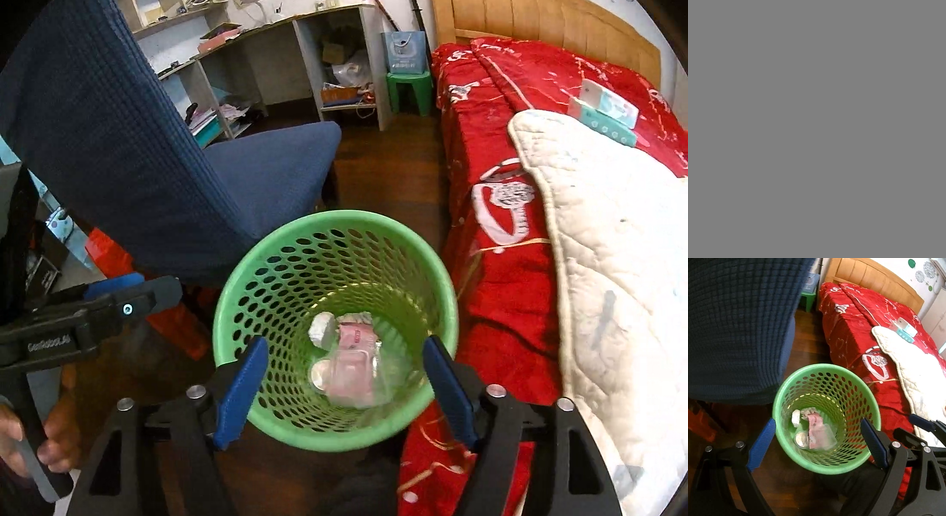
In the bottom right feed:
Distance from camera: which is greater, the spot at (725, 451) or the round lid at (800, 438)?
The round lid at (800, 438) is more distant.
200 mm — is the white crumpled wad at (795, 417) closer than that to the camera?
no
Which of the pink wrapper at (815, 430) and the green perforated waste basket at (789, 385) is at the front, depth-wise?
The green perforated waste basket is nearer.
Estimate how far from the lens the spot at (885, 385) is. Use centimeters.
34.5 cm.
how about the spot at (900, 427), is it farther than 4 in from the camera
yes
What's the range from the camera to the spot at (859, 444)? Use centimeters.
About 29.6 cm from the camera.
